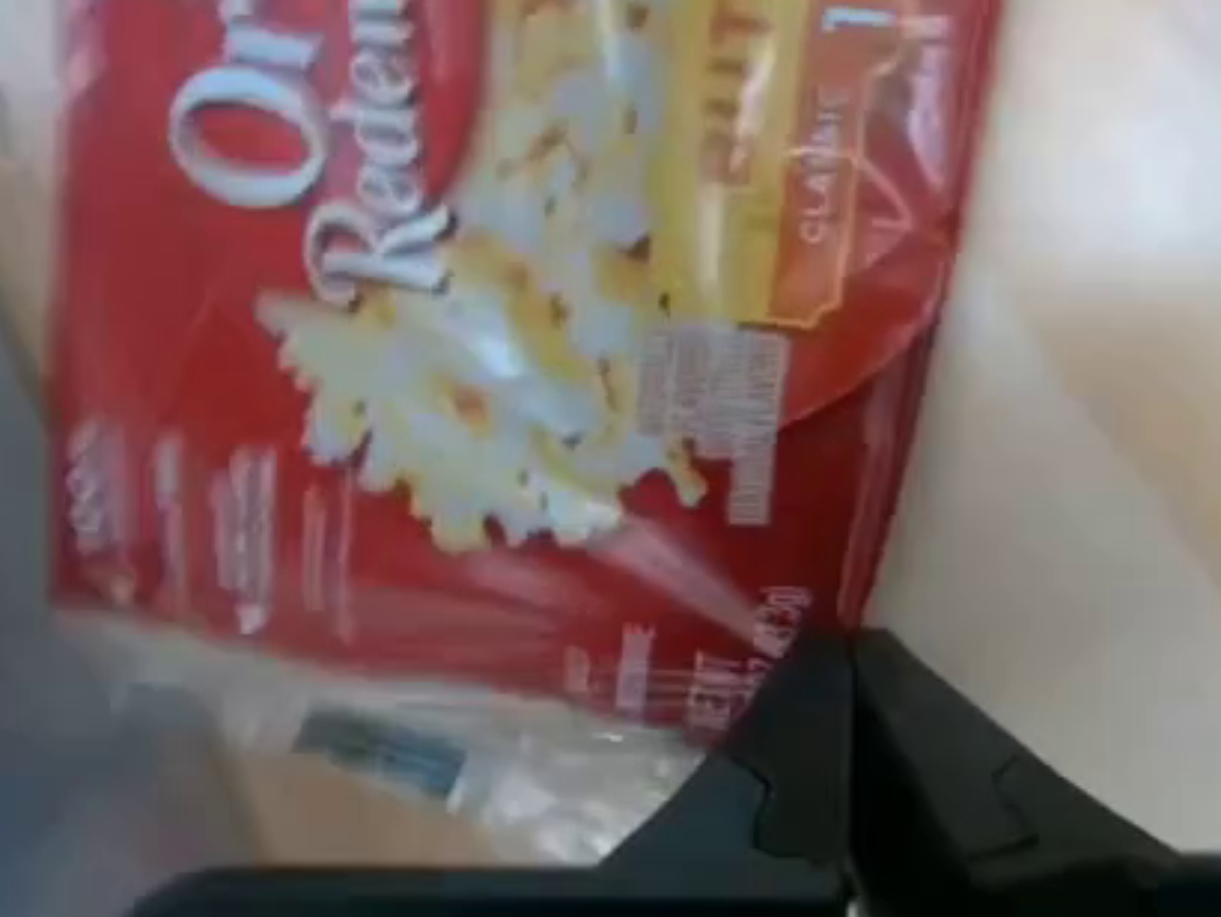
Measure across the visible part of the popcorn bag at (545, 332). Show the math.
Physical size ≈ 10.3 cm
Endpoints: (61, 304), (926, 355)
Size in the image = sqrt((926 - 61)^2 + (355 - 304)^2) = 867 px
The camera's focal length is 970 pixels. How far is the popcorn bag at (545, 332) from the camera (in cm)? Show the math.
Distance from the camera = focal length * physical size / size in the image = 970 * 10.3 / 867 = 11.5 cm
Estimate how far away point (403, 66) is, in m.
0.105
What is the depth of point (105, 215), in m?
0.114
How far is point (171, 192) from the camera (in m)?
0.112
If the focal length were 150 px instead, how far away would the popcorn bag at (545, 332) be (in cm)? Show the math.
Distance from the camera = focal length * physical size / size in the image = 150 * 10.3 / 867 = 1.8 cm
